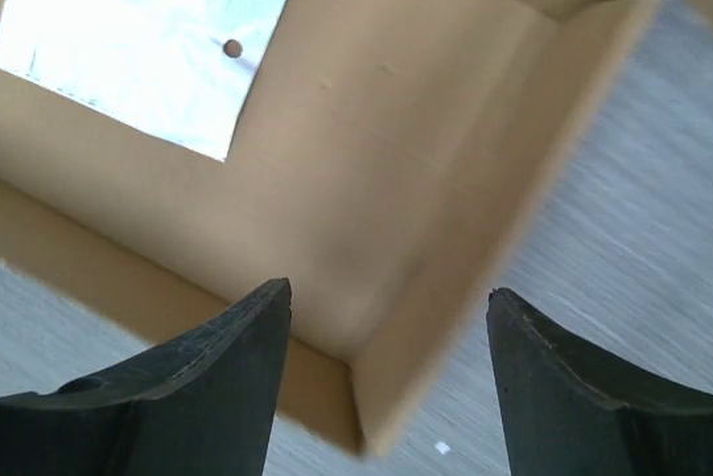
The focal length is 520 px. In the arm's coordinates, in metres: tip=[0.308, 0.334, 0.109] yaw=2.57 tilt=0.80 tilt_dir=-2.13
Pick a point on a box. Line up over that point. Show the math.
Box: at (408, 221)
Spot straight below the gripper: (393, 260)
Offset right in the picture ≈ 0.007 m
Offset up in the picture ≈ 0.017 m
Picture right, in the arm's axes = (cos(yaw), sin(yaw)) = (cos(2.57), sin(2.57)) = (-0.841, 0.541)
Picture up, in the arm's axes = (-sin(yaw), cos(yaw)) = (-0.541, -0.841)
Move = offset right · picture right + offset up · picture up = 0.007 · (-0.841, 0.541) + 0.017 · (-0.541, -0.841) = (-0.015, -0.011) m
New position = tip + move = (0.308, 0.334) + (-0.015, -0.011) = (0.293, 0.323) m
Length of the move = √((-0.015)² + (-0.011)²) = 0.019 m
Lined up before moving (within 0.02 m)? 0.019 < 0.02, so yes
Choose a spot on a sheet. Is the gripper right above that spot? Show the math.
Sheet: at (144, 29)
Spot straight below the gripper: (393, 260)
Offset right in the picture ≈ -0.106 m
Offset up in the picture ≈ 0.098 m
Picture right, in the arm's axes = (cos(yaw), sin(yaw)) = (cos(2.57), sin(2.57)) = (-0.841, 0.541)
Picture up, in the arm's axes = (-sin(yaw), cos(yaw)) = (-0.541, -0.841)
Move = offset right · picture right + offset up · picture up = -0.106 · (-0.841, 0.541) + 0.098 · (-0.541, -0.841) = (0.036, -0.140) m
New position = tip + move = (0.308, 0.334) + (0.036, -0.140) = (0.344, 0.194) m
Length of the move = √(0.036² + (-0.140)²) = 0.145 m
Lined up (within 0.02 m)? 0.145 ≥ 0.02, so no
